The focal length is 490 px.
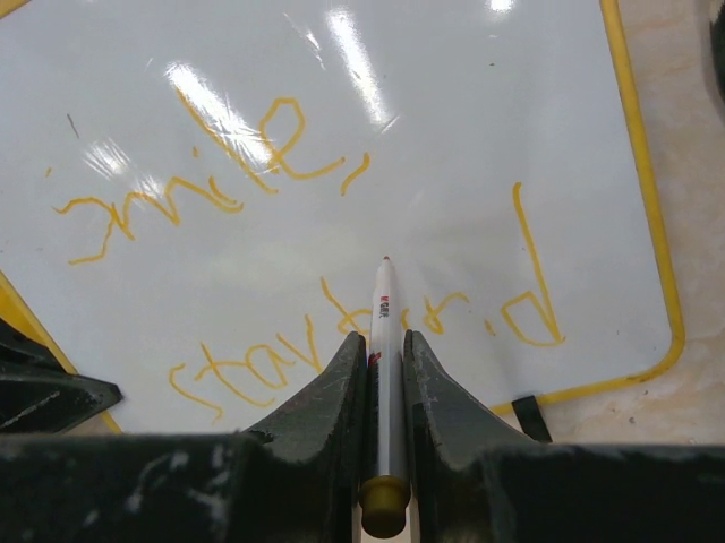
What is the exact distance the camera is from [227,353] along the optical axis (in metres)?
0.29

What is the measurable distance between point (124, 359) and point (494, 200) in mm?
241

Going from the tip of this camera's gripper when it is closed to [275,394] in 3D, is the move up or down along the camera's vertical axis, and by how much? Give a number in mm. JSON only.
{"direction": "down", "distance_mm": 52}

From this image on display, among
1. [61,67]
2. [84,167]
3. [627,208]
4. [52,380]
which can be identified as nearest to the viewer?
[627,208]

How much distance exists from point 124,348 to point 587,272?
0.27 m

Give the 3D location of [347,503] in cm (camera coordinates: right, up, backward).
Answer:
(-0.2, -3.6, -7.6)

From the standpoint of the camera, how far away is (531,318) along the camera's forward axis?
24.1 cm

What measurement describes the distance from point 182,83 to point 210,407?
0.630ft

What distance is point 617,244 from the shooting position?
21.5 centimetres

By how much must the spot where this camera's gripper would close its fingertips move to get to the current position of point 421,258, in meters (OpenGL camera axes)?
(0.021, 0.028, -0.091)

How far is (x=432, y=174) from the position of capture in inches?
8.68

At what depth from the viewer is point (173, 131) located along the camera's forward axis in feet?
0.78

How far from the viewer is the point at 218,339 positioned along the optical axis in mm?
288

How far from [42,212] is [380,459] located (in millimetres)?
259

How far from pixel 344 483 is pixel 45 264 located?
11.12 inches

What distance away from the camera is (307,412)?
0.284ft

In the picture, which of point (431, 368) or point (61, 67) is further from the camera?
point (61, 67)

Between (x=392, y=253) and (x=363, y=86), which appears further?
(x=392, y=253)

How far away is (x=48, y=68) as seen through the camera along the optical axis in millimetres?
238

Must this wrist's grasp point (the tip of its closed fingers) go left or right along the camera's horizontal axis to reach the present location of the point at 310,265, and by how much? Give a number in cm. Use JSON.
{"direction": "left", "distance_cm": 3.4}

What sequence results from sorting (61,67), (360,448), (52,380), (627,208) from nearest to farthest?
(360,448), (627,208), (61,67), (52,380)

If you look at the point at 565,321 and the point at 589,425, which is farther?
the point at 589,425

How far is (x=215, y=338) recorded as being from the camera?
0.29m

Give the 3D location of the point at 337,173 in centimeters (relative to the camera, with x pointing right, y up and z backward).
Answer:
(-1.1, 4.5, -23.0)

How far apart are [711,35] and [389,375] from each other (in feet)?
1.24

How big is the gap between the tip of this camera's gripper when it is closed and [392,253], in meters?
0.10

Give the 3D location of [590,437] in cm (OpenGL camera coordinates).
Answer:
(12.9, -9.4, -26.5)
